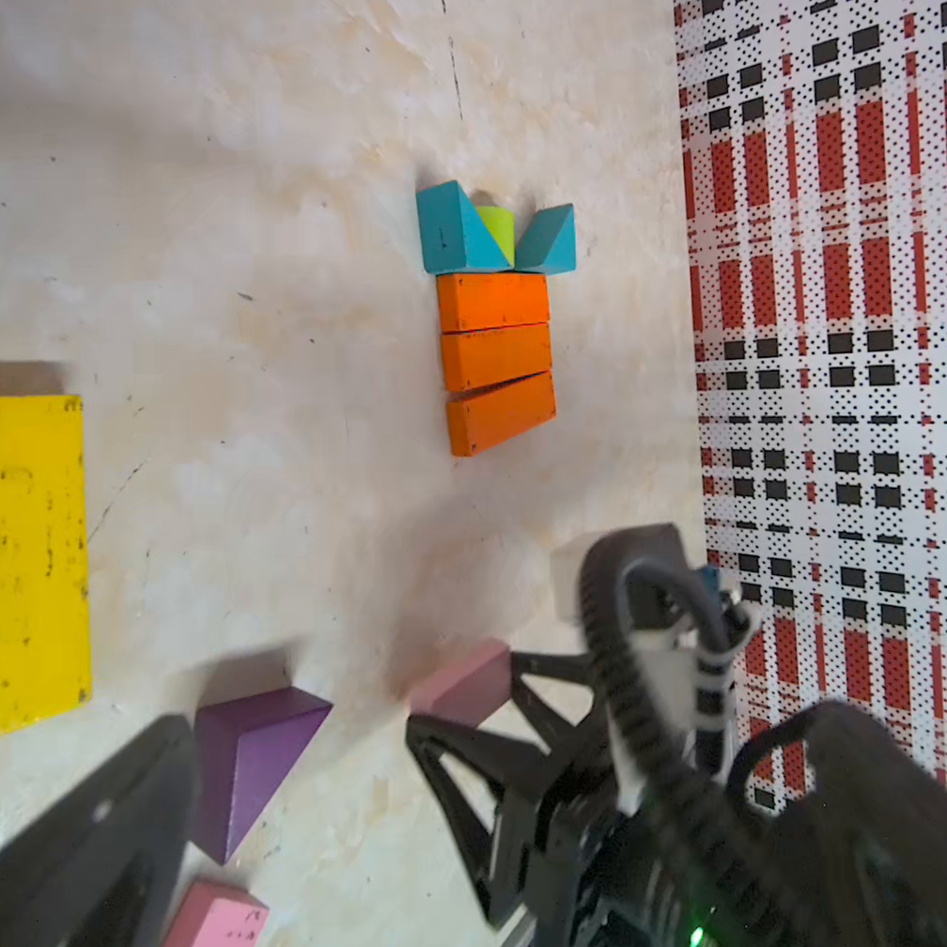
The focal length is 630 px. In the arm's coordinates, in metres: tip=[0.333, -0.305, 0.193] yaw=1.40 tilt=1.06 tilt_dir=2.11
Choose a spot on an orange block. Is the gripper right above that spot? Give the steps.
Orange block: pixel (508, 410)
Going straight down, the gripper lands at: (74, 619)
Offset right in the picture ≈ 0.214 m
Offset up in the picture ≈ 0.077 m
Picture right, in the arm's axes = (cos(yaw), sin(yaw)) = (cos(1.40), sin(1.40)) = (0.170, 0.985)
Picture up, in the arm's axes = (-sin(yaw), cos(yaw)) = (-0.985, 0.170)
Move = offset right · picture right + offset up · picture up = 0.214 · (0.170, 0.985) + 0.077 · (-0.985, 0.170) = (-0.039, 0.224) m
Target = tip + move = (0.333, -0.305) + (-0.039, 0.224) = (0.294, -0.081) m
Length of the move = √((-0.039)² + 0.224²) = 0.227 m
Lined up (within 0.02 m)? 0.227 ≥ 0.02, so no
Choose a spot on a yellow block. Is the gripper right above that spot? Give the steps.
Yellow block: pixel (14, 437)
Going straight down, the gripper lands at: (74, 619)
Offset right in the picture ≈ -0.019 m
Offset up in the picture ≈ 0.050 m
Picture right, in the arm's axes = (cos(yaw), sin(yaw)) = (cos(1.40), sin(1.40)) = (0.170, 0.985)
Picture up, in the arm's axes = (-sin(yaw), cos(yaw)) = (-0.985, 0.170)
Move = offset right · picture right + offset up · picture up = -0.019 · (0.170, 0.985) + 0.050 · (-0.985, 0.170) = (-0.052, -0.010) m
Target = tip + move = (0.333, -0.305) + (-0.052, -0.010) = (0.281, -0.315) m
Length of the move = √((-0.052)² + (-0.010)²) = 0.053 m
Lined up (within 0.02 m)? 0.053 ≥ 0.02, so no
